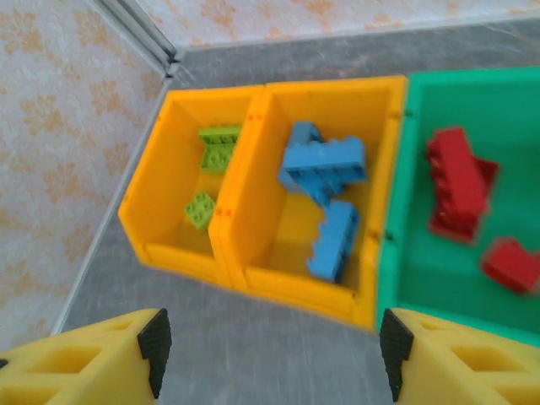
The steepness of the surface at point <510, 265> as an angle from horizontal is 1°.
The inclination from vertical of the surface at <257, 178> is 1°.
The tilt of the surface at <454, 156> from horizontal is 4°.
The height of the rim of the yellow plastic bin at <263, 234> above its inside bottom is 7.6 centimeters.
